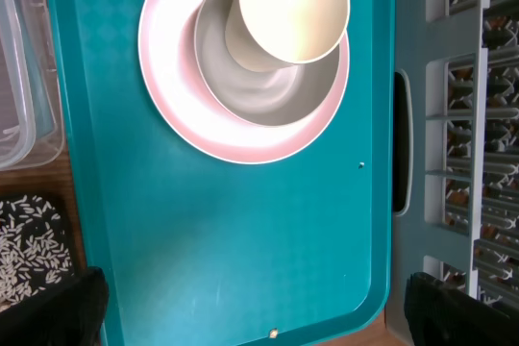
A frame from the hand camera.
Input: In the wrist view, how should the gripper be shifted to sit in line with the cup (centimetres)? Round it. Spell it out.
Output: Two centimetres to the right, seven centimetres up.
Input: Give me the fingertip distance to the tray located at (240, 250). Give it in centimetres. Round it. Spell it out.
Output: Twenty-two centimetres.
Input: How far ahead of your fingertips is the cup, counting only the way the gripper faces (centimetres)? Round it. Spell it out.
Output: Fourteen centimetres.
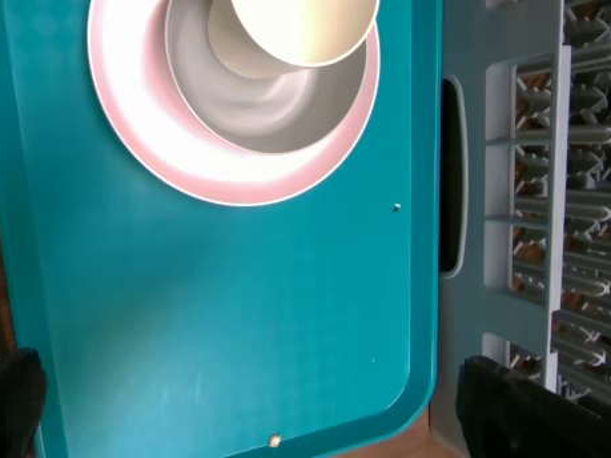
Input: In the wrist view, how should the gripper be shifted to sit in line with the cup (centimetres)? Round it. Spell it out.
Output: Two centimetres to the right, seven centimetres up.
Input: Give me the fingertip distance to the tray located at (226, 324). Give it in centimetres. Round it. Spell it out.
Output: Twenty-two centimetres.
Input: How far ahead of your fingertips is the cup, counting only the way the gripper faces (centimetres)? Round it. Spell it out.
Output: Fourteen centimetres.
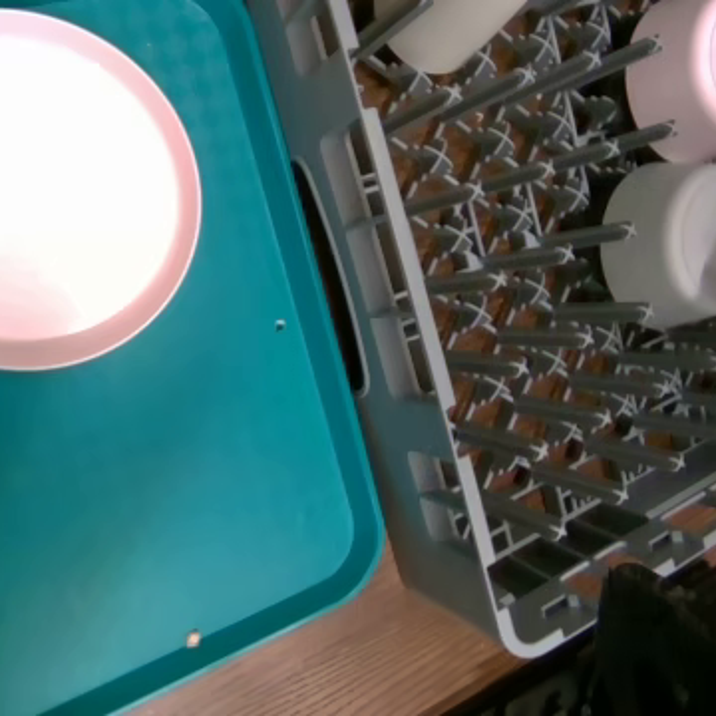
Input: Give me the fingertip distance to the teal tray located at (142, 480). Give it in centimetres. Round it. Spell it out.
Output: Thirty-one centimetres.
